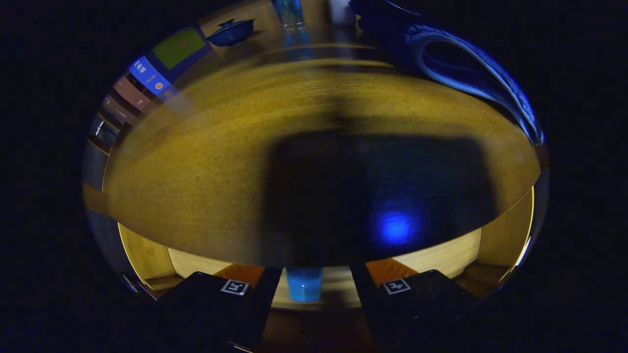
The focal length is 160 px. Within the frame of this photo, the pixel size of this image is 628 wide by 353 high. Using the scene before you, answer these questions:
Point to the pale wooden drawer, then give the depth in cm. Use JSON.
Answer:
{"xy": [441, 257], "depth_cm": 14.5}

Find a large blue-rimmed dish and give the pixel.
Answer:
[471,73]

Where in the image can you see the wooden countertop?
(196,171)

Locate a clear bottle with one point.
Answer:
[289, 12]

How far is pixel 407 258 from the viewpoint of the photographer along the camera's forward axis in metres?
0.148

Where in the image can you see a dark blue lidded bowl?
[230,32]

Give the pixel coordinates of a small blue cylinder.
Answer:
(304,287)

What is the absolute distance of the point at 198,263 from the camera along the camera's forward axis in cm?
15.8
